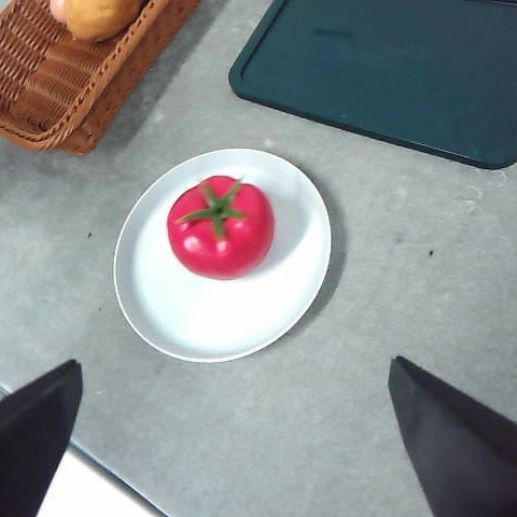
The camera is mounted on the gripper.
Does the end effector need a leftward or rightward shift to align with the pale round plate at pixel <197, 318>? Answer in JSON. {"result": "left"}
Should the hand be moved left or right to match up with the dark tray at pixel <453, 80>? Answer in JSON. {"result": "right"}
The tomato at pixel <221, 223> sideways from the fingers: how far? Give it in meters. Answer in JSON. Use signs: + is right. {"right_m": -0.011}
